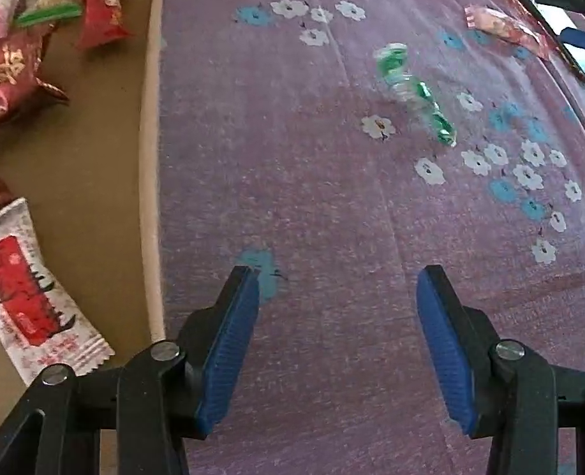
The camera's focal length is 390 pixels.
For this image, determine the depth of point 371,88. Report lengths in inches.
8.9 inches.

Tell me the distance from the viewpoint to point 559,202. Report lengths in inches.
9.0 inches.

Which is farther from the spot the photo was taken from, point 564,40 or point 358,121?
Point 564,40.

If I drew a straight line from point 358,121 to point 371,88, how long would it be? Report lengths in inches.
1.3 inches.

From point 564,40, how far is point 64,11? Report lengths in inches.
15.9 inches.

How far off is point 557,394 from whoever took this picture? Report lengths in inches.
2.5 inches.

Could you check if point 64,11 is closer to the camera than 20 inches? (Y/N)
Y.

